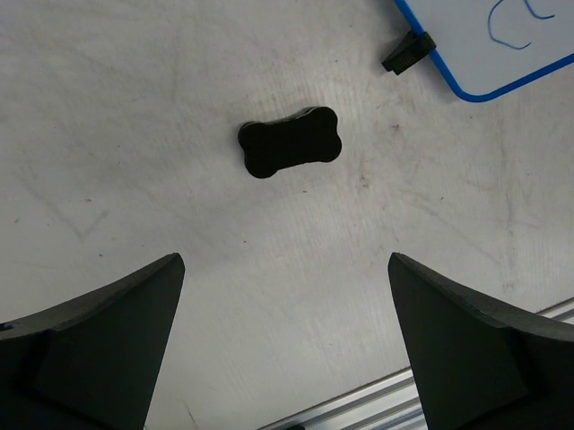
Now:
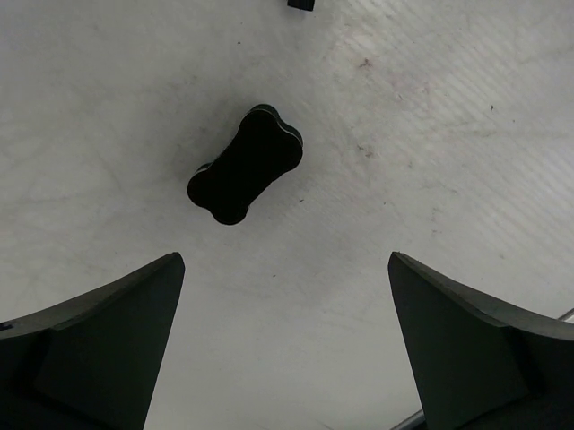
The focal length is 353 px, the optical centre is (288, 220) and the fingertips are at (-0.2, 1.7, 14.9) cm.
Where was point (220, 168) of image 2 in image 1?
[280, 129]
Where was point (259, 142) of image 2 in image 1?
[318, 130]
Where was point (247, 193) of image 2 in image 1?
[284, 160]
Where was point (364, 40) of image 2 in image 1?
[403, 113]
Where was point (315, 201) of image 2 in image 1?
[314, 197]
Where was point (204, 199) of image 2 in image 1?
[249, 145]
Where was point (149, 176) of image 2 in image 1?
[204, 102]
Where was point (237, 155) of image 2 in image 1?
[297, 128]
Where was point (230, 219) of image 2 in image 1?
[258, 171]
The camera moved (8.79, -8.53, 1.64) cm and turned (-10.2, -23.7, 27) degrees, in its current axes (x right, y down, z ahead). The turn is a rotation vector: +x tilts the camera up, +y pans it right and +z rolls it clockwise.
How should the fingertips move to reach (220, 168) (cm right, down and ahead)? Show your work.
Same point in image 1: (280, 129)
Lens distortion: small
With the camera's turn undone = (280, 129) rotated by (10.2, 23.7, -27) degrees = (369, 32)
Disparity in x = 369 - 220 = 149 px
Pixels from centre = 369 - 288 = 81 px
Depth = (focal length * move right - pixels from centre * move ahead) / disparity = (353 * 8.79 - 81 * 1.64) / 149 = (3102.87 - 132.84) / 149 = 2970.03 / 149 = 19.9 cm
Right of the camera = (x - centre x) * depth / focal length = (220 - 288) * 19.9 / 353 = -3.8 cm
Down from the camera = (y - centre y) * depth / focal length = (168 - 220) * 19.9 / 353 = -2.9 cm
From the fingertips = (right, down, depth) - fingertips = (-3.8, -2.9, 19.9) - (-0.2, 1.7, 14.9) = (-3.6, -4.6, 5.0) cm
If I closed now, would that point be between the fingertips? no
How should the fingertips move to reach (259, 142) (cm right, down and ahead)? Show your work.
Same point in image 1: (318, 130)
Lens distortion: small
With the camera's turn undone = (318, 130) rotated by (10.2, 23.7, -27) degrees = (410, 4)
Disparity in x = 410 - 259 = 151 px
Pixels from centre = 410 - 288 = 122 px
Depth = (focal length * move right - pixels from centre * move ahead) / disparity = (353 * 8.79 - 122 * 1.64) / 151 = (3102.87 - 200.08) / 151 = 2902.79 / 151 = 19.2 cm
Right of the camera = (x - centre x) * depth / focal length = (259 - 288) * 19.2 / 353 = -1.6 cm
Down from the camera = (y - centre y) * depth / focal length = (142 - 220) * 19.2 / 353 = -4.2 cm
From the fingertips = (right, down, depth) - fingertips = (-1.6, -4.2, 19.2) - (-0.2, 1.7, 14.9) = (-1.4, -5.9, 4.3) cm
If I closed now, would that point be between the fingertips? no
